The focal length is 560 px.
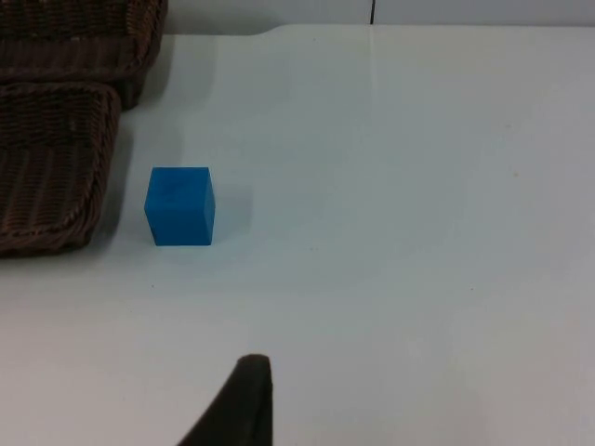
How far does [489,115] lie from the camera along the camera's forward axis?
613 mm

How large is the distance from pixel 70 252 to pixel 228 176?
0.16 m

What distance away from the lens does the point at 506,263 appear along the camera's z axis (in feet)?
1.59

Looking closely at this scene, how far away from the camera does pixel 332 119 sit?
2.004ft

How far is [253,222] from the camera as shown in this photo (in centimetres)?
51.7

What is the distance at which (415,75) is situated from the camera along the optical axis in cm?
66.1

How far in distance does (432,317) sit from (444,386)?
0.06 meters

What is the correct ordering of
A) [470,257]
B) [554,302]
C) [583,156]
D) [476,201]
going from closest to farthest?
[554,302] < [470,257] < [476,201] < [583,156]

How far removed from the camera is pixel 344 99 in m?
0.63

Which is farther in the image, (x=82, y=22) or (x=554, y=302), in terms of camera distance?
(x=82, y=22)

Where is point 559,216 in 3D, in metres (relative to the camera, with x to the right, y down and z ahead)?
(0.239, -0.021, 0.520)

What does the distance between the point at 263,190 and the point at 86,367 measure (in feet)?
0.73

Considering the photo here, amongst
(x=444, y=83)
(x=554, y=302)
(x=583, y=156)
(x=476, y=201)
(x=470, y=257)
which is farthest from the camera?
(x=444, y=83)

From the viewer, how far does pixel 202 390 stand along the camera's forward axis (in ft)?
1.35

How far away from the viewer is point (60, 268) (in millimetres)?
484

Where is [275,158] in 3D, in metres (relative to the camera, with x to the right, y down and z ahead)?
(-0.021, -0.082, 0.572)

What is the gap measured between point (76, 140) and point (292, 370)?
0.32 metres

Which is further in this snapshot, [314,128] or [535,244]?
[314,128]

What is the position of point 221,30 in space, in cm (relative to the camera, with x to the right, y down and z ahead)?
(-9.7, -27.2, 74.1)

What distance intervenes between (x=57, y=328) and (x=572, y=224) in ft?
1.47

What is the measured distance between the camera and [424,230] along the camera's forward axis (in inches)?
20.05

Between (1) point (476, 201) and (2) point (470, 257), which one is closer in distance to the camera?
(2) point (470, 257)

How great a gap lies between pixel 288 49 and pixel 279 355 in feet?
1.37
